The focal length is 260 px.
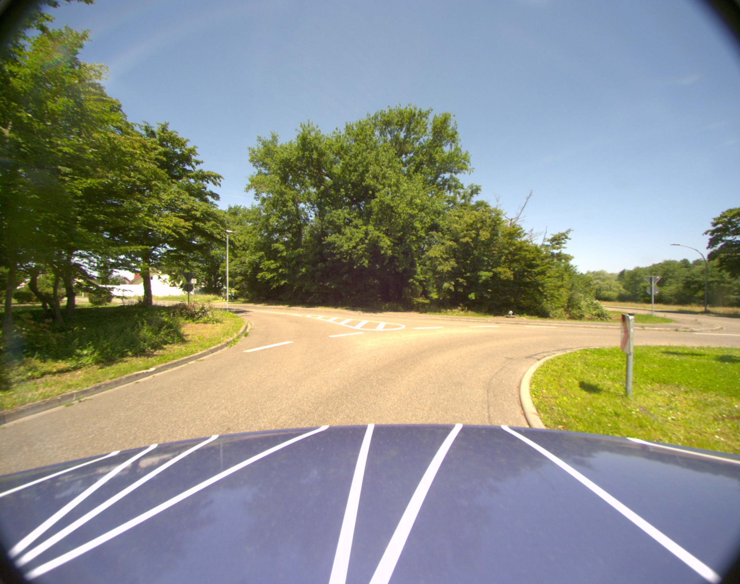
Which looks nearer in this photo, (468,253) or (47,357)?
(47,357)

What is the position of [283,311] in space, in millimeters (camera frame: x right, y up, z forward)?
(-7570, -1420, 22457)

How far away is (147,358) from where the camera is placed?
6.03 m

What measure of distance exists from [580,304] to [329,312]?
1960 cm

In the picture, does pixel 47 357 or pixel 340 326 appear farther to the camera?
pixel 340 326

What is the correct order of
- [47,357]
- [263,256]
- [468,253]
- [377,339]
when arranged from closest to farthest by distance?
[47,357] < [377,339] < [468,253] < [263,256]

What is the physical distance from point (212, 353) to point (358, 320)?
31.2 ft

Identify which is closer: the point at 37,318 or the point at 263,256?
the point at 37,318

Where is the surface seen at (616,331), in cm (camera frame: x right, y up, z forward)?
(1216, -181, 1288)

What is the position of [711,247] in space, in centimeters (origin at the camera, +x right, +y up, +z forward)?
(3527, 497, 2694)

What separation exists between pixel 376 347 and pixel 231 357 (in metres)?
3.98

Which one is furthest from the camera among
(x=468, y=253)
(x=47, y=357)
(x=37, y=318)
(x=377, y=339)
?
(x=468, y=253)

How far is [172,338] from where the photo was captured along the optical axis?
7323 mm

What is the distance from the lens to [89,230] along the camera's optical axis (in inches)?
335

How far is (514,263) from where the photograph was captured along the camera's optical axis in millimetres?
17018

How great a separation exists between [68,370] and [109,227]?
635 centimetres

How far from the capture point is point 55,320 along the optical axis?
1048cm

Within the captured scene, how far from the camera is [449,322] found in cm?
1530

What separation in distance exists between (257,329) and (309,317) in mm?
4917

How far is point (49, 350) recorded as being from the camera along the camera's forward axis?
17.2ft

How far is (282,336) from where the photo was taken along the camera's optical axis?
9819 millimetres

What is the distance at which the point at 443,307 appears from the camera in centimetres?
2116

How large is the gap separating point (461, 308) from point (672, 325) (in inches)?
451
